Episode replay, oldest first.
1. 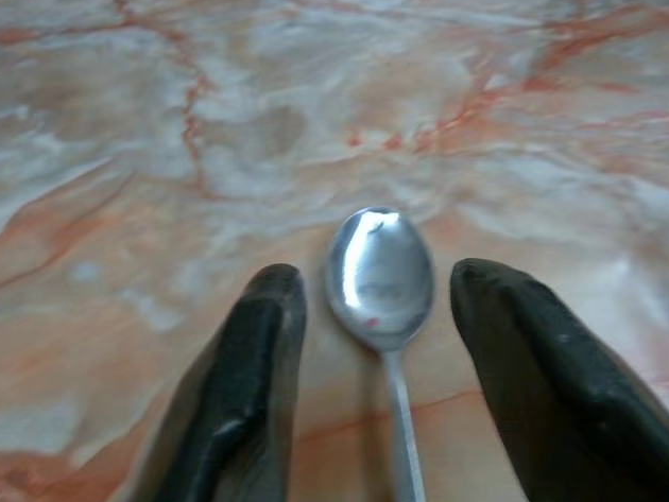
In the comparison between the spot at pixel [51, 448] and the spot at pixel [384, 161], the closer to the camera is the spot at pixel [51, 448].
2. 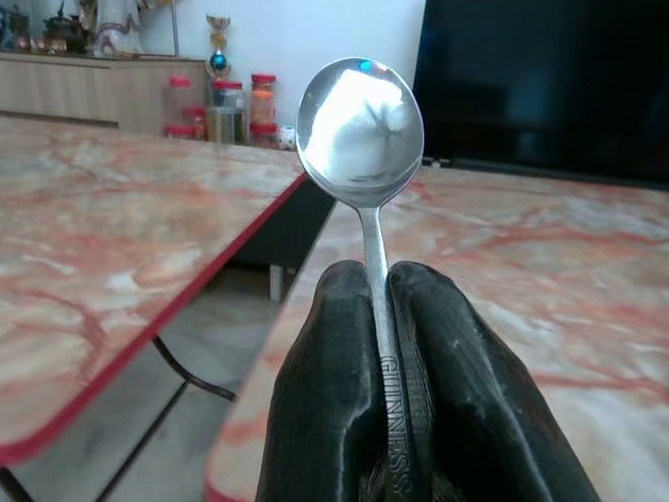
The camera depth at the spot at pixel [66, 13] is 52.6 inches.
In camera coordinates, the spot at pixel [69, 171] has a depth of 27.4 inches.
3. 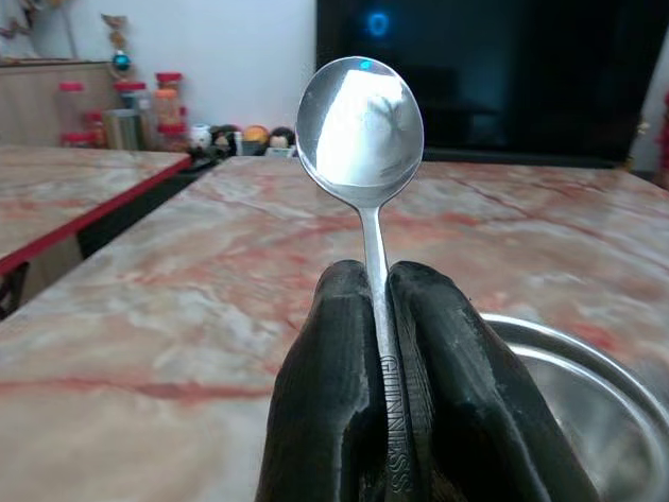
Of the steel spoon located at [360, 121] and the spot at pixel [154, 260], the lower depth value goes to the steel spoon located at [360, 121].
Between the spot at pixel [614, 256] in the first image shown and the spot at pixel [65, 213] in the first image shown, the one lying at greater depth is the spot at pixel [65, 213] in the first image shown.
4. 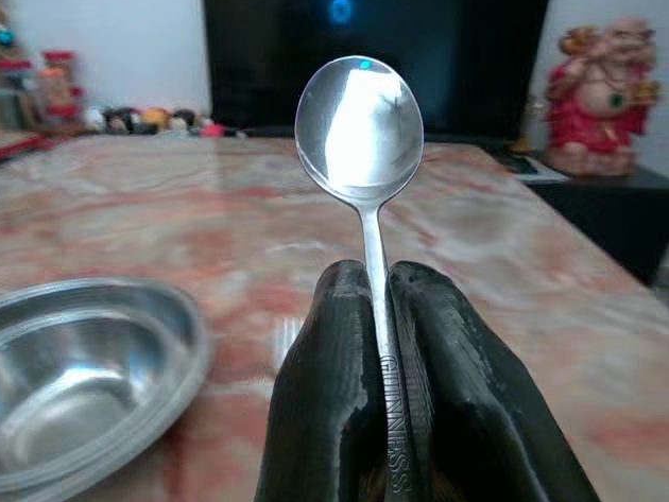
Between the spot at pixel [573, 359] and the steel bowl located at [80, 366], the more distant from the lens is the spot at pixel [573, 359].
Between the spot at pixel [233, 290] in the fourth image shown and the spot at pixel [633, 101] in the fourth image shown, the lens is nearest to the spot at pixel [233, 290] in the fourth image shown.
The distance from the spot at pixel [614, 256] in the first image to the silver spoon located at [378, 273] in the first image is 3.7 inches.
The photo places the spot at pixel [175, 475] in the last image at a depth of 8.0 inches.
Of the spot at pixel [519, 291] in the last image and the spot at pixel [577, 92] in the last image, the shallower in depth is the spot at pixel [519, 291] in the last image.
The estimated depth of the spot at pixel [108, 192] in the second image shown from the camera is 24.0 inches.
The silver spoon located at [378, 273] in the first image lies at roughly 5.6 inches from the camera.
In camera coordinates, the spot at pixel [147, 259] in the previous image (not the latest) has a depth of 18.0 inches.
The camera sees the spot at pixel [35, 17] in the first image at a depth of 15.9 inches.
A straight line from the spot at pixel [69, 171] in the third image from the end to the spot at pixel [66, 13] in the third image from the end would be 38.5 inches long.
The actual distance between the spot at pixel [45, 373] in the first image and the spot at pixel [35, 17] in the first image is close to 16.5 inches.
